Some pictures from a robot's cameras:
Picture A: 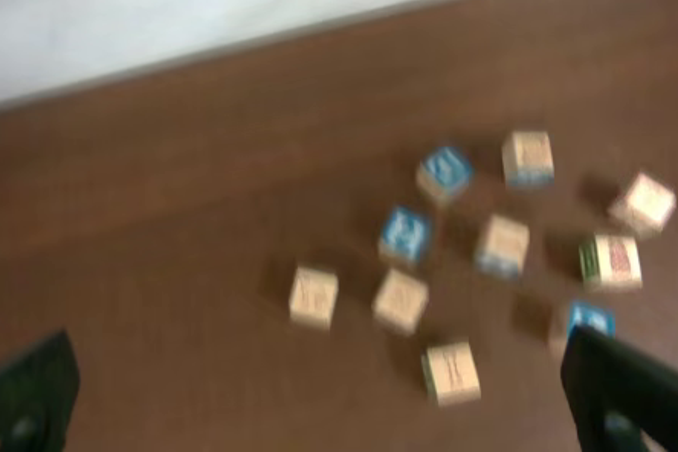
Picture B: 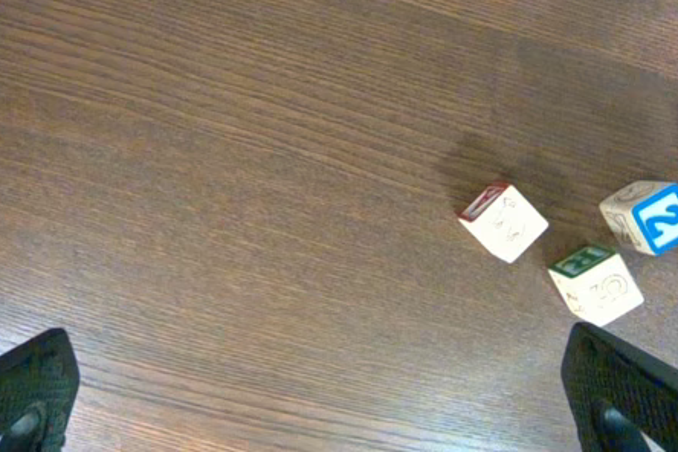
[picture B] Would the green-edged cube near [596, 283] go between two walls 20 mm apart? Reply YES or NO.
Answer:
NO.
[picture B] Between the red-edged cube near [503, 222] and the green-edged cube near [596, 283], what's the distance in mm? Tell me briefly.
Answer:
About 61 mm, straight-line.
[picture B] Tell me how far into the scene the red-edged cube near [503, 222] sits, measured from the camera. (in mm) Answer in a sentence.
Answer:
It's about 263 mm away.
